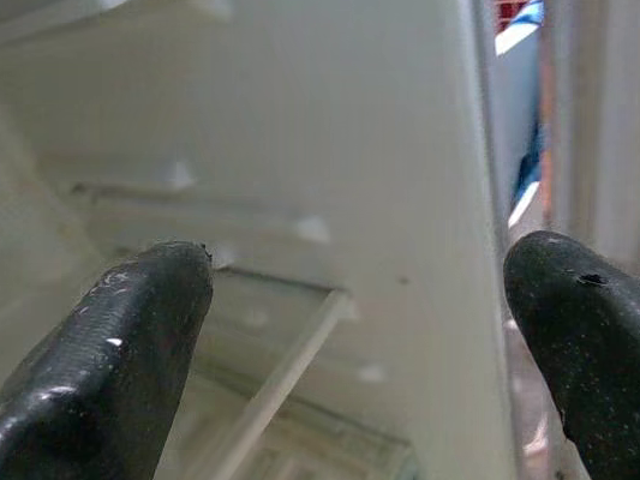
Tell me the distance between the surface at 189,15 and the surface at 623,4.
Around 5.8 inches.
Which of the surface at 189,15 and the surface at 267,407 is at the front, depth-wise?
Closer: the surface at 189,15
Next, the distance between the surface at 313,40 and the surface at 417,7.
That's roughly 1.6 inches.
